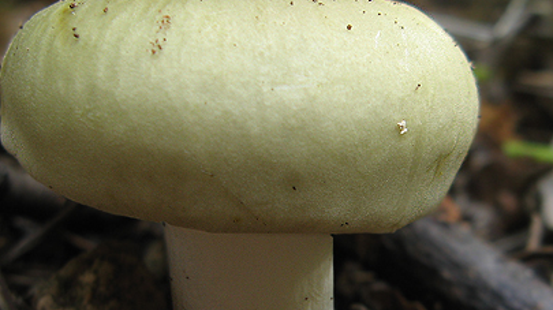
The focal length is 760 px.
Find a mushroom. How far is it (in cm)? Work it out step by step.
Pixel: (242, 150)
Endpoints: (25, 27), (393, 228)
Size in pixels = √((393 − 25)² + (228 − 27)²) = 419 px
True size ≈ 4.8 cm
Depth = focal length × true size ÷ size in pixels = 760 × 4.8 ÷ 419 = 8.7 cm
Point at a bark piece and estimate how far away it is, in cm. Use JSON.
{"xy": [492, 307], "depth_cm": 12.4}
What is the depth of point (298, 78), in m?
0.082
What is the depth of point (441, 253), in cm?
13.3
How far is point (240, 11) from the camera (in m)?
0.085
